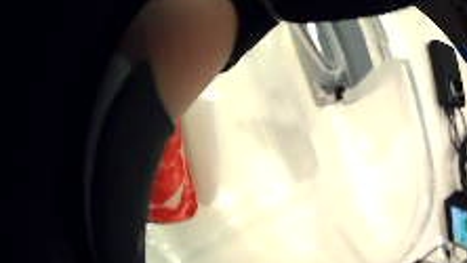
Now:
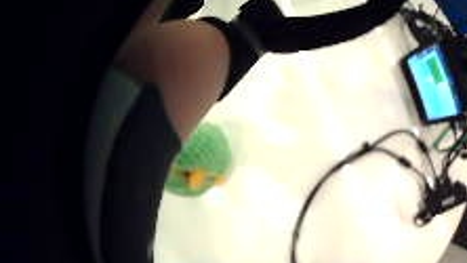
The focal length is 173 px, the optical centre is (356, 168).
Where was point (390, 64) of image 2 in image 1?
[441, 206]
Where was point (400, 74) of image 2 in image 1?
[446, 211]
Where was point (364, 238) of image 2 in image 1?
out of view
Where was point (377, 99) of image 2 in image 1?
[426, 238]
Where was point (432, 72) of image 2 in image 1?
out of view
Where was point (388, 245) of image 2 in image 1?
out of view
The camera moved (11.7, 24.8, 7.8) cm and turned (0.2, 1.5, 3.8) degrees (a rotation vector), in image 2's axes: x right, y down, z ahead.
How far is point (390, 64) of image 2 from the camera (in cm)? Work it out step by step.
Match in image 1: (441, 206)
Lens distortion: too large to triangulate
Depth ≈ 25.7 cm
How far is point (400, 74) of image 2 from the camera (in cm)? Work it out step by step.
Match in image 1: (446, 211)
Lens distortion: too large to triangulate
Depth ≈ 26.7 cm
